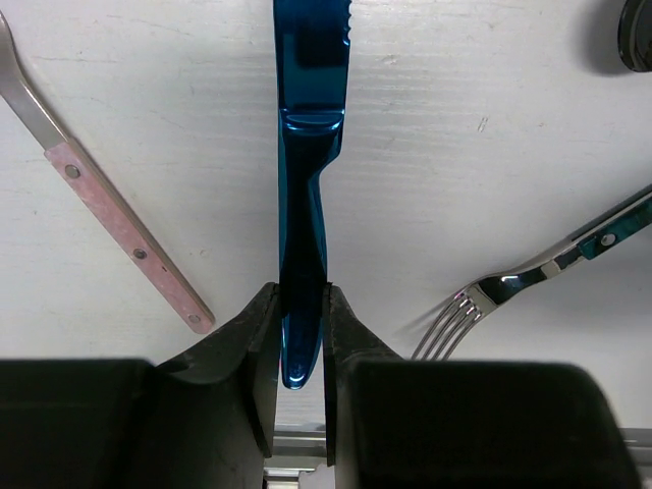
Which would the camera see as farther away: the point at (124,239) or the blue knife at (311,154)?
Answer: The point at (124,239).
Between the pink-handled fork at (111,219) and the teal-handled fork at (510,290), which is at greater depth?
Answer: The teal-handled fork.
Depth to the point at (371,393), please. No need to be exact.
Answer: 3 cm.
